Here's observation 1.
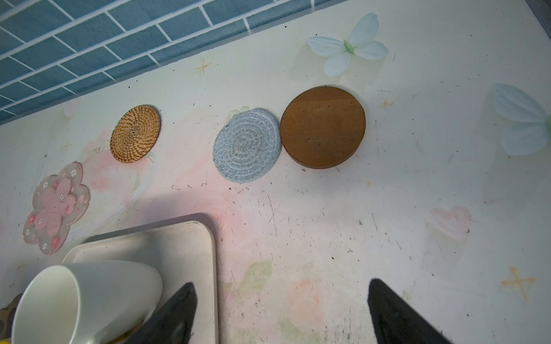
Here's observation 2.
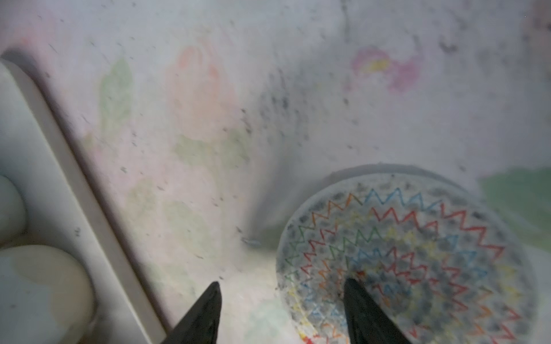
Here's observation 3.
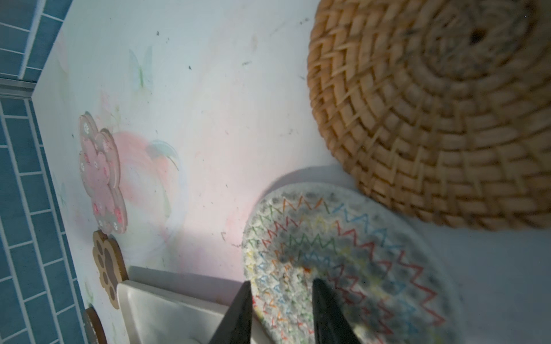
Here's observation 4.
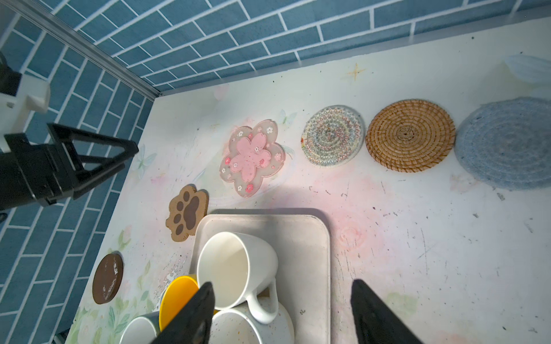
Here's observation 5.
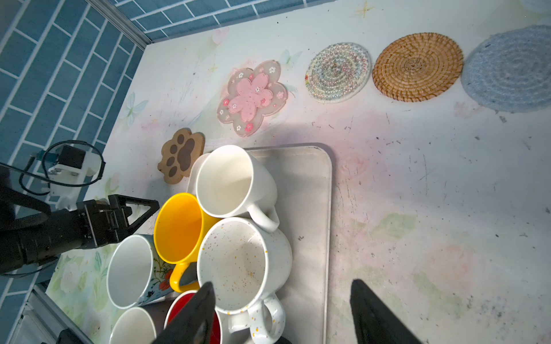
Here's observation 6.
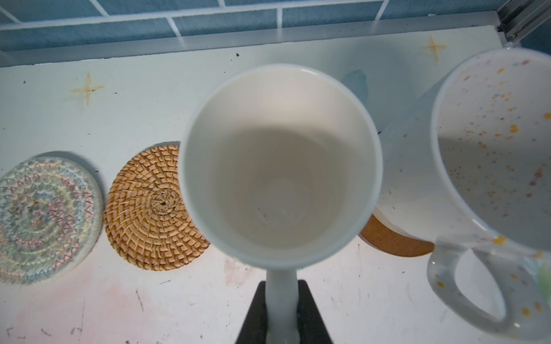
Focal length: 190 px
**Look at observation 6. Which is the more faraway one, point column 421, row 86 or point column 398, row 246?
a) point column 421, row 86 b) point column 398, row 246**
a) point column 421, row 86

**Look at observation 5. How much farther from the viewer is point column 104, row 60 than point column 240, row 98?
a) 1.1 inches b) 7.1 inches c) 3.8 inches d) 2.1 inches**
b) 7.1 inches

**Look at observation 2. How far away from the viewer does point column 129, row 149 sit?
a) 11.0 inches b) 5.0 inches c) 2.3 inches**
b) 5.0 inches

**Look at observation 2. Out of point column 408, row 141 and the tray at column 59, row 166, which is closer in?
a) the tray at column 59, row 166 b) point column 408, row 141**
b) point column 408, row 141

